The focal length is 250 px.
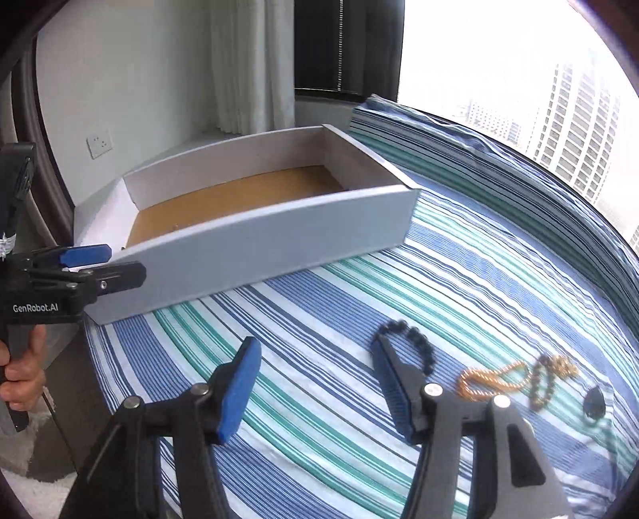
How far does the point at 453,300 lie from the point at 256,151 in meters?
0.466

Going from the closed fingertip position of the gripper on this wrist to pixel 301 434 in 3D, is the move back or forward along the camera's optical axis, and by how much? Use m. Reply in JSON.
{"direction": "forward", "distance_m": 0.067}

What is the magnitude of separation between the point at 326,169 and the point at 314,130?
9.5cm

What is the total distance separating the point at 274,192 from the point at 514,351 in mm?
492

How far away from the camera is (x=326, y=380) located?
23.4 cm

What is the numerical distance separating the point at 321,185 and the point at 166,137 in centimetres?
73.1

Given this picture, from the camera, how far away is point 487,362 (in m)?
0.236

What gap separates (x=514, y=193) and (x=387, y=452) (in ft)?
1.909

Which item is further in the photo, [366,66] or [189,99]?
[189,99]

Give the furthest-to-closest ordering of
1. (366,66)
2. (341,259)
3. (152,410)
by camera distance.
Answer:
(366,66)
(341,259)
(152,410)

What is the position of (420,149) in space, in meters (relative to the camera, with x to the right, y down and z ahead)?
(0.262, -0.316, 0.521)

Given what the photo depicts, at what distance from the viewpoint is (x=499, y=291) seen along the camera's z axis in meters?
0.306

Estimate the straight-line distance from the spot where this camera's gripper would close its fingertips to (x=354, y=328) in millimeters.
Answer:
152

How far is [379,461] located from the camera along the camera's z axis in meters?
0.176

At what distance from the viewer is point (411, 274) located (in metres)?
0.328

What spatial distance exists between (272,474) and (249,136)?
55.1 centimetres

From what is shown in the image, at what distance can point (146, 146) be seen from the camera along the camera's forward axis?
2.197 feet

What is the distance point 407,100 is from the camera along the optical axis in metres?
0.595

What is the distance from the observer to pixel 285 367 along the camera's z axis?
24.3 cm

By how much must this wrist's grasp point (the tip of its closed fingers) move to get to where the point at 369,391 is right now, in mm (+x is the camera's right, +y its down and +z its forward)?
(53, 81, 97)

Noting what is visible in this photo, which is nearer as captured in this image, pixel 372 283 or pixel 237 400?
pixel 237 400

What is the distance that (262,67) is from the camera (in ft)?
1.802

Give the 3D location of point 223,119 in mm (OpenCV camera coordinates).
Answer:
(-351, -590, 752)

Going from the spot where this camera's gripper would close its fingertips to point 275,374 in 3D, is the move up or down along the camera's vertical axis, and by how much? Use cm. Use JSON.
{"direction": "down", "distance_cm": 6.6}

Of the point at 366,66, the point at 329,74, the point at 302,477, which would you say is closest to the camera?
the point at 302,477

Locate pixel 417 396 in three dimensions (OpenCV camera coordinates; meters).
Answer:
(0.035, 0.042, 0.073)

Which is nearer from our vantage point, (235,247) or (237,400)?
(237,400)
